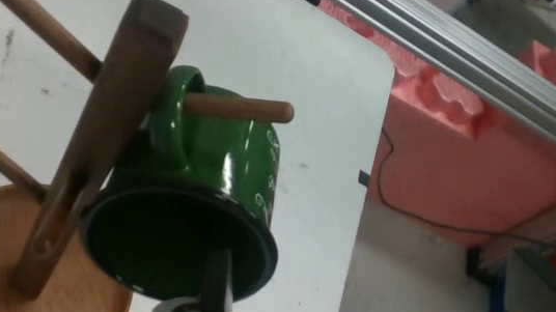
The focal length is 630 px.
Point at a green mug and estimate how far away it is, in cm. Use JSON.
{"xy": [173, 210], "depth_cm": 33.9}
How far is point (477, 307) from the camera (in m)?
1.47
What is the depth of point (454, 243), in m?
1.52
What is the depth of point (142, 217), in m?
0.33
